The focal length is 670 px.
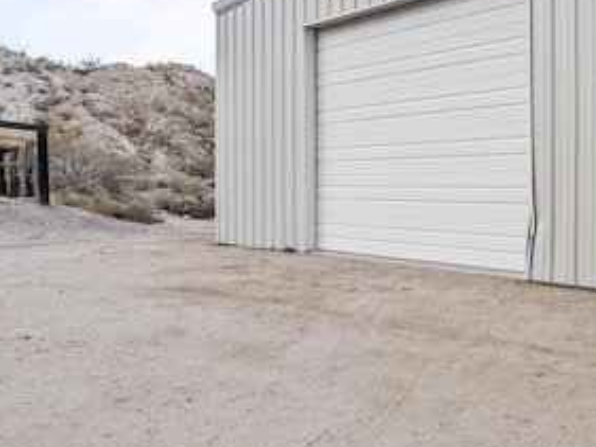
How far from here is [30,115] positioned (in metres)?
29.8

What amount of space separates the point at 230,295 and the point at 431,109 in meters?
3.74

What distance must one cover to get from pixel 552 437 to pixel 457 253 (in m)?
5.44

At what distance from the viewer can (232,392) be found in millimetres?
3760

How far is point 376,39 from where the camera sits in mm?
9263

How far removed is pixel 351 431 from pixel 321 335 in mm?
1909

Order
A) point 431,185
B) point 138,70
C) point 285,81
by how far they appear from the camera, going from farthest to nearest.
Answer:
point 138,70 → point 285,81 → point 431,185

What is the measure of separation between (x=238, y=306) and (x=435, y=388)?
9.14ft

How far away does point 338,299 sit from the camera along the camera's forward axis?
652 centimetres

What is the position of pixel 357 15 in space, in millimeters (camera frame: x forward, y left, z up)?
(9411, -868, 2992)

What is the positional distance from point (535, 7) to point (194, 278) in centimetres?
490

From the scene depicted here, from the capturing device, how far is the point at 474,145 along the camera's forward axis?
807cm

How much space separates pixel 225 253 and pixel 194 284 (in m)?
3.11

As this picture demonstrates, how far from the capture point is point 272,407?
3.51 metres

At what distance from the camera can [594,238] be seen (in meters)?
6.68

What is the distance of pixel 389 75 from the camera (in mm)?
9095

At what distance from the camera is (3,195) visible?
18.1 m

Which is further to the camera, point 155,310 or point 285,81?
point 285,81

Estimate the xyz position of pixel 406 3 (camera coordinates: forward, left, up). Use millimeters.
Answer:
(8725, -1462, 2964)

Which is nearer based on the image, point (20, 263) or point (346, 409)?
point (346, 409)

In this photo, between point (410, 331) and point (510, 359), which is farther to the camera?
point (410, 331)

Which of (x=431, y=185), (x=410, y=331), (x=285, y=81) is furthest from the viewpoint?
(x=285, y=81)

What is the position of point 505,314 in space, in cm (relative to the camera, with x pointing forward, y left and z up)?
(571, -181, -78)
